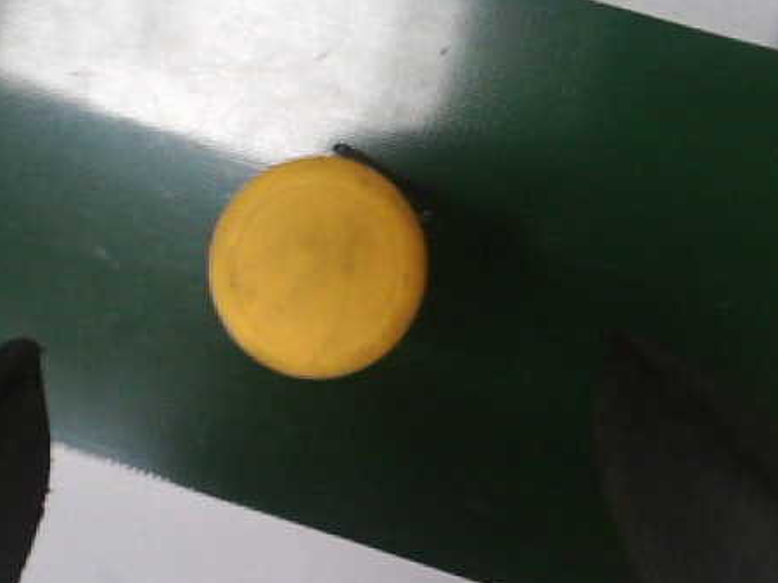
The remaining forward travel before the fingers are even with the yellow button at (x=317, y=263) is 3.4 centimeters.
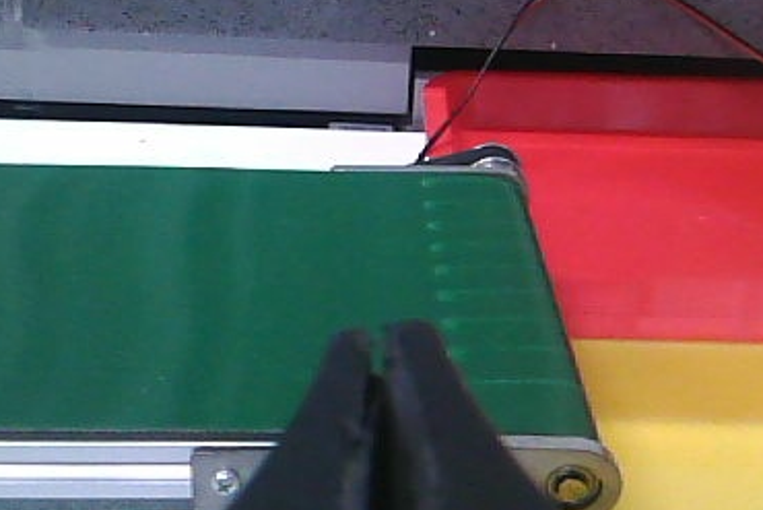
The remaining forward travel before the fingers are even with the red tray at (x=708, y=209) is 37.7 centimeters.
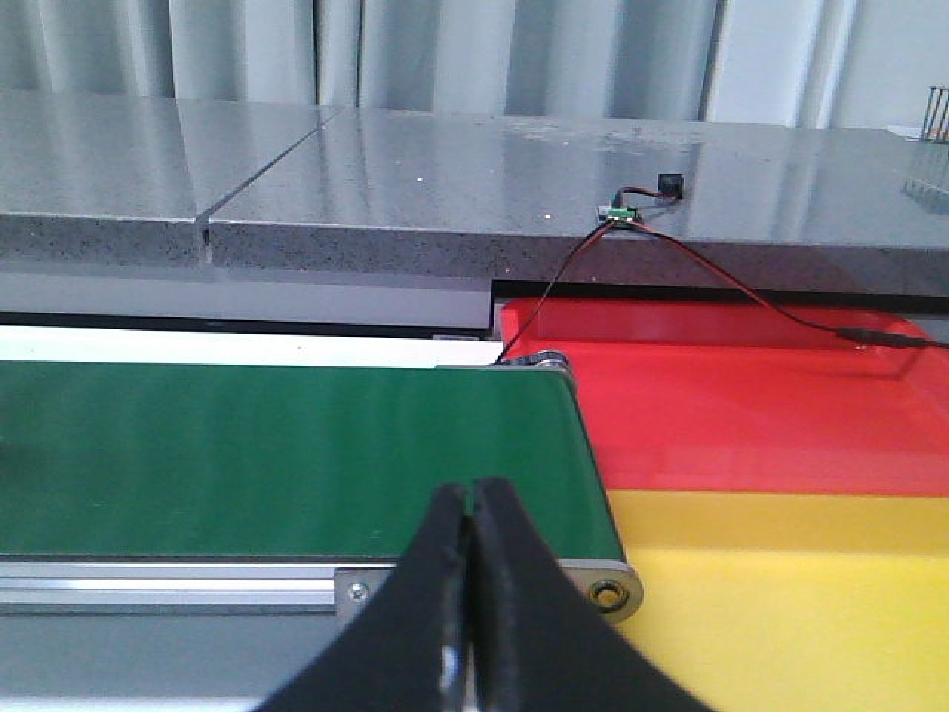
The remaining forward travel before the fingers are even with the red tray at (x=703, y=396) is 37.6 centimeters.
